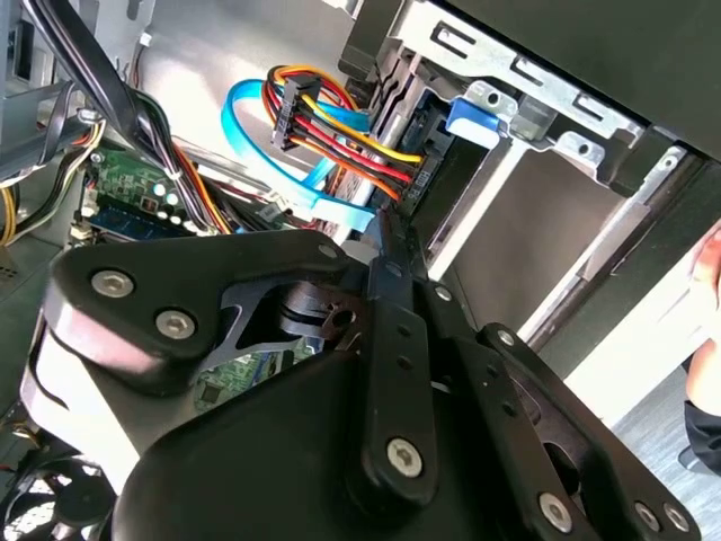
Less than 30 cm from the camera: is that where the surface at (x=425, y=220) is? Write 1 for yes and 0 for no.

1

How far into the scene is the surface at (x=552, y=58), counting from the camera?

Depth: 12 cm.

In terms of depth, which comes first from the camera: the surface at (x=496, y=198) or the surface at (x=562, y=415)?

The surface at (x=562, y=415).

